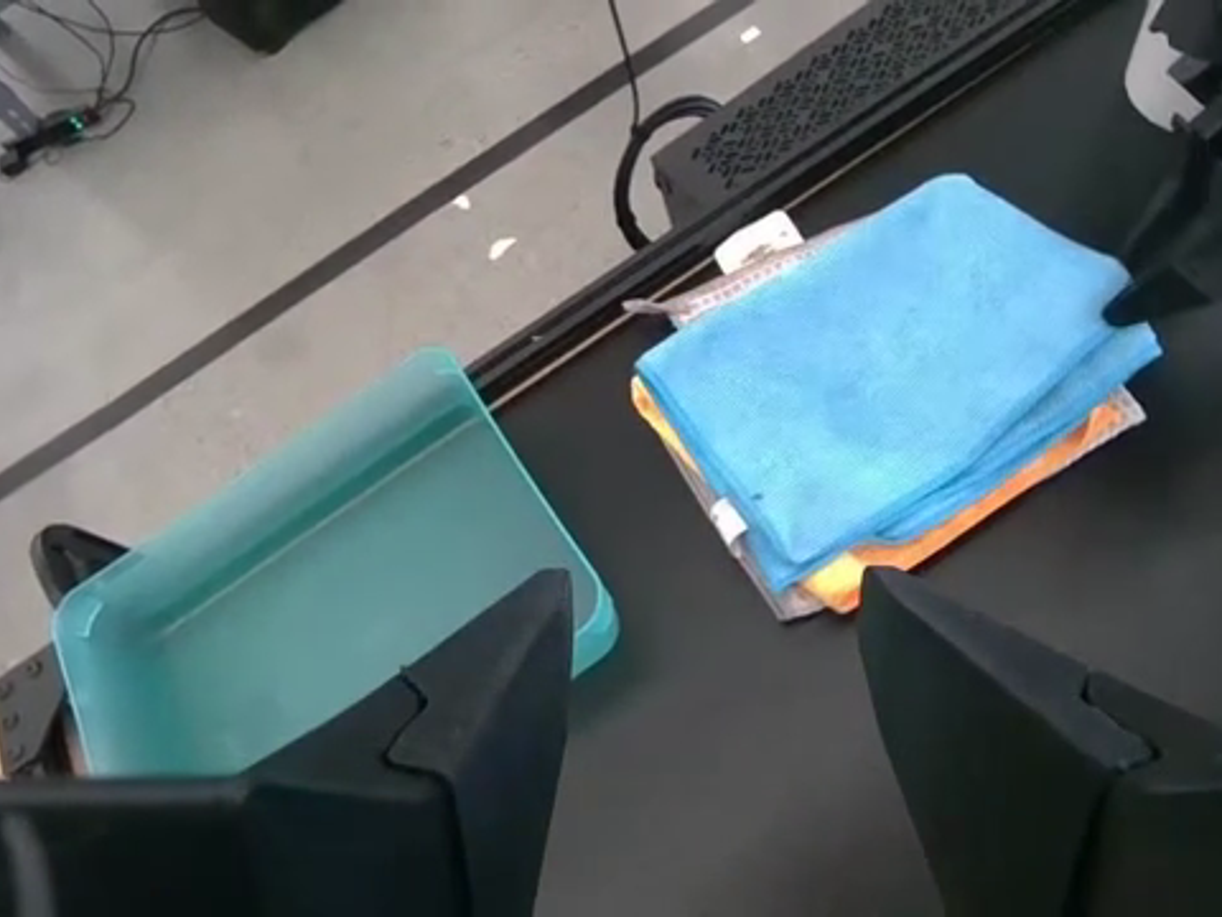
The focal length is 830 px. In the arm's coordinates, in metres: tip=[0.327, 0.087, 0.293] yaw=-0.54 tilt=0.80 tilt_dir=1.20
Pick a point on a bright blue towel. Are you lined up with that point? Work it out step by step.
Bright blue towel: pixel (861, 396)
Spot straight below the gripper: (786, 780)
Offset right in the picture ≈ 0.050 m
Offset up in the picture ≈ 0.173 m
Picture right, in the arm's axes = (cos(yaw), sin(yaw)) = (cos(-0.54), sin(-0.54)) = (0.858, -0.514)
Picture up, in the arm's axes = (-sin(yaw), cos(yaw)) = (0.514, 0.858)
Move = offset right × picture right + offset up × picture up = 0.050 × (0.858, -0.514) + 0.173 × (0.514, 0.858) = (0.132, 0.123) m
Goal = tip + move = (0.327, 0.087) + (0.132, 0.123) = (0.459, 0.210) m
Length of the move = √(0.132² + 0.123²) = 0.180 m
Lined up (within 0.02 m)? 0.180 ≥ 0.02, so no
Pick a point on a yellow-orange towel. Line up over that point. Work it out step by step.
Yellow-orange towel: pixel (1116, 416)
Spot straight below the gripper: (786, 780)
Offset right in the picture ≈ 0.174 m
Offset up in the picture ≈ 0.163 m
Picture right, in the arm's axes = (cos(yaw), sin(yaw)) = (cos(-0.54), sin(-0.54)) = (0.858, -0.514)
Picture up, in the arm's axes = (-sin(yaw), cos(yaw)) = (0.514, 0.858)
Move = offset right × picture right + offset up × picture up = 0.174 × (0.858, -0.514) + 0.163 × (0.514, 0.858) = (0.233, 0.050) m
Goal = tip + move = (0.327, 0.087) + (0.233, 0.050) = (0.560, 0.137) m
Length of the move = √(0.233² + 0.050²) = 0.238 m
Lined up before moving (within 0.02 m)? 0.238 ≥ 0.02, so no
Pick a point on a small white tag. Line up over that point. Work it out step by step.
Small white tag: pixel (772, 233)
Spot straight below the gripper: (786, 780)
Offset right in the picture ≈ 0.016 m
Offset up in the picture ≈ 0.307 m
Picture right, in the arm's axes = (cos(yaw), sin(yaw)) = (cos(-0.54), sin(-0.54)) = (0.858, -0.514)
Picture up, in the arm's axes = (-sin(yaw), cos(yaw)) = (0.514, 0.858)
Move = offset right × picture right + offset up × picture up = 0.016 × (0.858, -0.514) + 0.307 × (0.514, 0.858) = (0.172, 0.255) m
Goal = tip + move = (0.327, 0.087) + (0.172, 0.255) = (0.499, 0.342) m
Length of the move = √(0.172² + 0.255²) = 0.308 m
Lined up before moving (within 0.02 m)? 0.308 ≥ 0.02, so no
